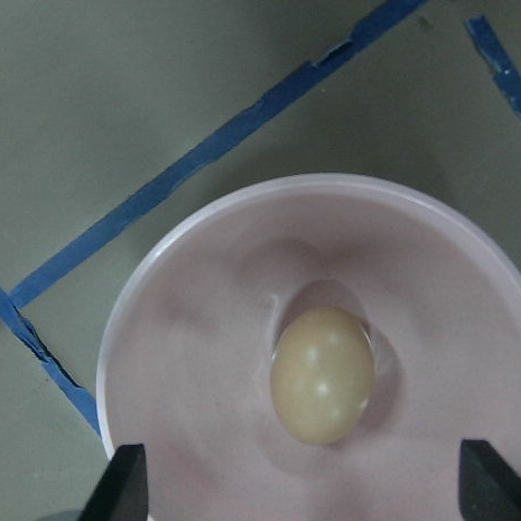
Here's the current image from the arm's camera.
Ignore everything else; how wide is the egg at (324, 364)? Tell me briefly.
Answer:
Best guess: 1.7 inches.
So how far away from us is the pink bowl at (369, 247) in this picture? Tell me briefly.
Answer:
It's 8.2 inches away.
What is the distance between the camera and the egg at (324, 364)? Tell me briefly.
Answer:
The camera is 8.2 inches from the egg at (324, 364).
